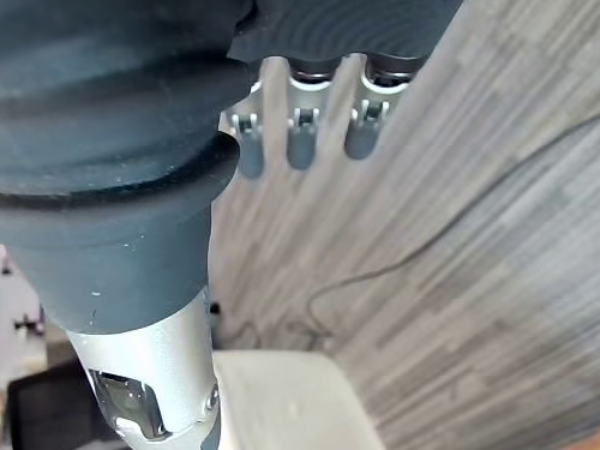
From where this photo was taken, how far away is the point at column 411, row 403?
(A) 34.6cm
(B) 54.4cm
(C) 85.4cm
(C) 85.4cm
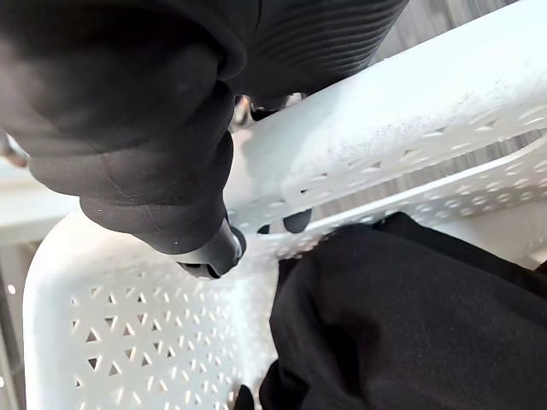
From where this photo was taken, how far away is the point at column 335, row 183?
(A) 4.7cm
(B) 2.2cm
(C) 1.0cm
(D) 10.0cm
(D) 10.0cm
